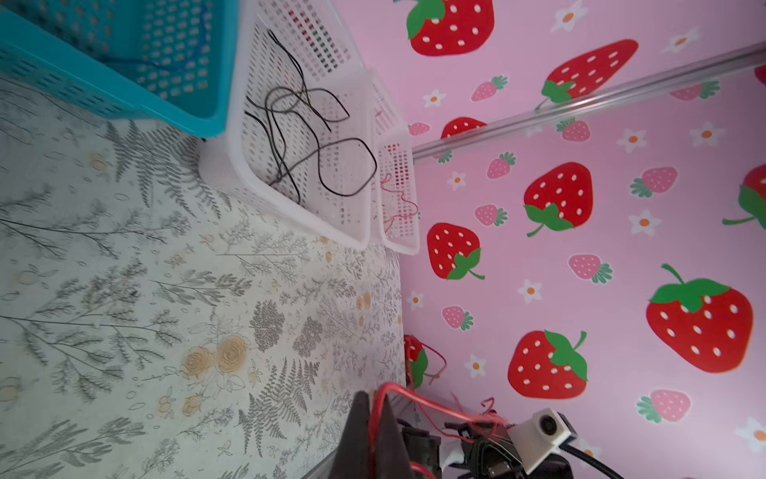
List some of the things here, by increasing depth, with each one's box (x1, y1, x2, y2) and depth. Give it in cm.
1. white plastic basket: [199, 0, 375, 249], 22.1 cm
2. teal plastic basket: [0, 0, 239, 137], 23.5 cm
3. white plastic basket: [371, 72, 420, 255], 73.6 cm

